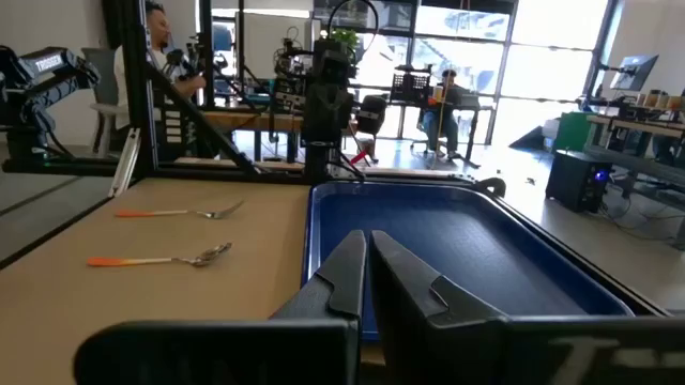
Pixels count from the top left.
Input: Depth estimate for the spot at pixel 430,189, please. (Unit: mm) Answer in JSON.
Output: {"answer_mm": 752}
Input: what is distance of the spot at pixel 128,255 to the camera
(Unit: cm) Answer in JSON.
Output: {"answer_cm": 44.9}
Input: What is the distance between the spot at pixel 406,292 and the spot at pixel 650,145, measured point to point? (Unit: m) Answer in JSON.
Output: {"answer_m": 4.598}
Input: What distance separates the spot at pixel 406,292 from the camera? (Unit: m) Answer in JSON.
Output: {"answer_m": 0.067}
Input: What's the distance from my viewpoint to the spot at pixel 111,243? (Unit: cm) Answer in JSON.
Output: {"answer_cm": 47.5}
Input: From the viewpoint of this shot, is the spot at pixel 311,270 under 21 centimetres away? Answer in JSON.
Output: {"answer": false}
